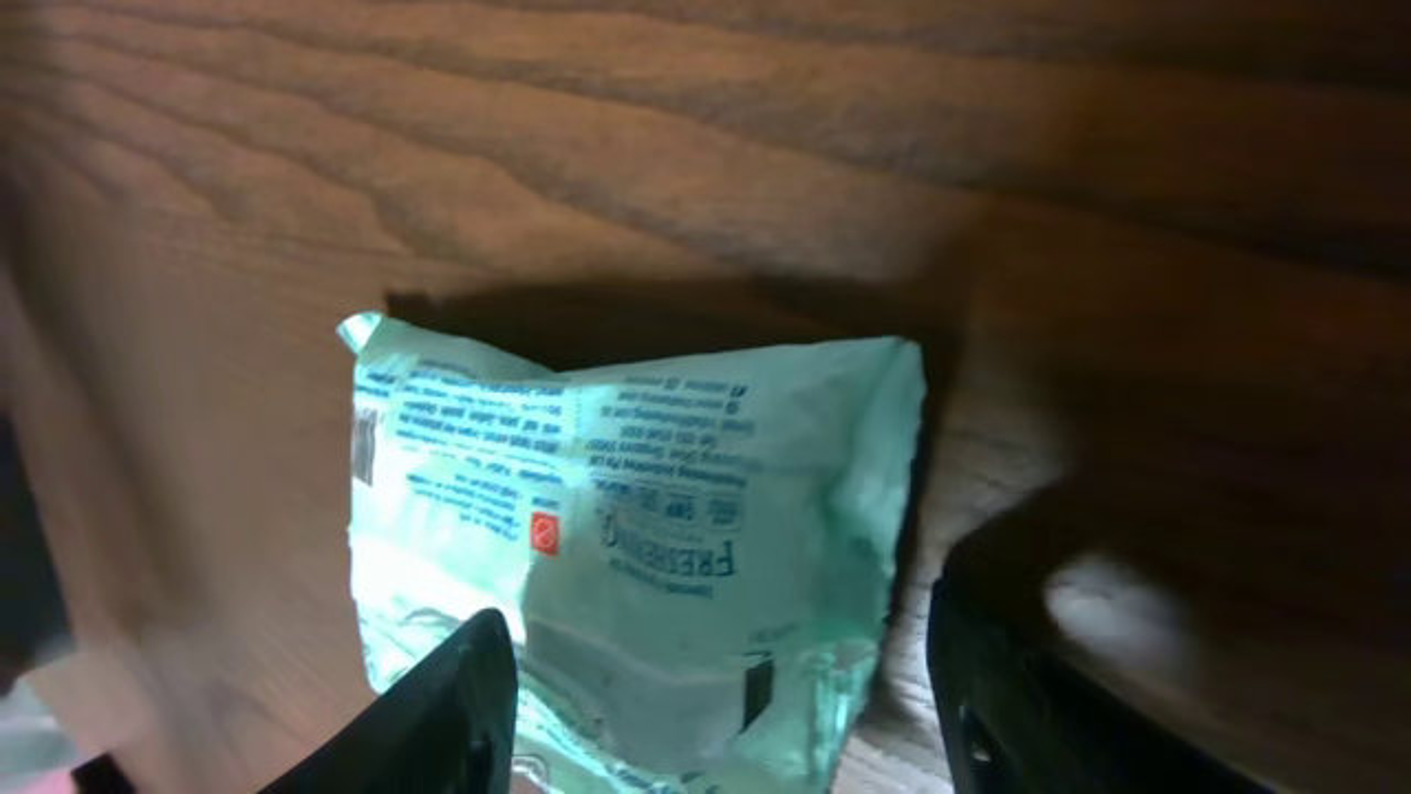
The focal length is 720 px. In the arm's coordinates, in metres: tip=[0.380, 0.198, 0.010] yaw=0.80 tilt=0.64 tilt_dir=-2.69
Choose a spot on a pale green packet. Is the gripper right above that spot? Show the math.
Pale green packet: at (653, 503)
Going straight down, the gripper lands at: (697, 656)
Gap right in the picture ~ -0.006 m
Gap up in the picture ~ 0.021 m
Picture right, in the arm's axes = (cos(yaw), sin(yaw)) = (cos(0.80), sin(0.80)) = (0.697, 0.717)
Picture up, in the arm's axes = (-sin(yaw), cos(yaw)) = (-0.717, 0.697)
Move = gap right * picture right + gap up * picture up = -0.006 * (0.697, 0.717) + 0.021 * (-0.717, 0.697) = (-0.019, 0.010) m
Target = tip + move = (0.380, 0.198) + (-0.019, 0.010) = (0.361, 0.208) m
Distance to move = sqrt((-0.019)**2 + 0.010**2) = 0.021 m
Lined up (within 0.02 m)? 0.021 >= 0.02, so no
